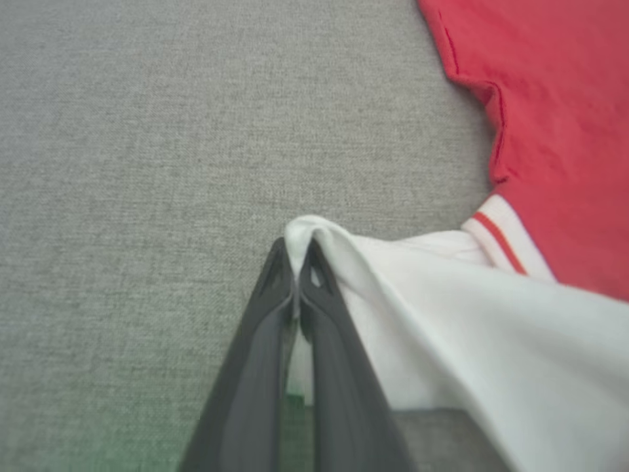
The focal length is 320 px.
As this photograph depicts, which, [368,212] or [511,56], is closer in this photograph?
[368,212]

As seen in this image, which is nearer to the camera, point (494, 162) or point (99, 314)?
point (99, 314)

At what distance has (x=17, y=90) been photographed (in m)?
0.126

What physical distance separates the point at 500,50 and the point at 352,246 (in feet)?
0.465

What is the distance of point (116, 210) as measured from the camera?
0.102m

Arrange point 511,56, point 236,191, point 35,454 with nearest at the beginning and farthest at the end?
point 35,454, point 236,191, point 511,56

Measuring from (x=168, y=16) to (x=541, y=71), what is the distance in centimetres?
19.3

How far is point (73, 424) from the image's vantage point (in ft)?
0.245

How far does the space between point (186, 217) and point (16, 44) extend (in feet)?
0.505

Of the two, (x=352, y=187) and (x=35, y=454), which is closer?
(x=35, y=454)

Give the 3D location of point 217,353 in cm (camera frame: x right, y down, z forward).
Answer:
(-2.7, 3.2, 8.6)

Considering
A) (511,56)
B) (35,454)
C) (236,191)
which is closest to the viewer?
(35,454)

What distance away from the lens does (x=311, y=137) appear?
12.5cm

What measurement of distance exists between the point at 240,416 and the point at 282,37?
6.67 inches

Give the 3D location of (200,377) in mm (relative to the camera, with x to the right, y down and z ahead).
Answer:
(-30, 38, 83)

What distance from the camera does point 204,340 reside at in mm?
87

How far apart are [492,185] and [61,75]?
0.630 feet

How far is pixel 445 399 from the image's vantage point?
8.9 cm

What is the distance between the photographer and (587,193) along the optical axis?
120mm

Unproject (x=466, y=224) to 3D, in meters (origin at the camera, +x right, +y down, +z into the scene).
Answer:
(0.050, -0.004, 0.110)

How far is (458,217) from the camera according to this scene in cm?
11.4

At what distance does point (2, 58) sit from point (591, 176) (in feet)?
0.888

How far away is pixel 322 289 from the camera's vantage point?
0.080 meters
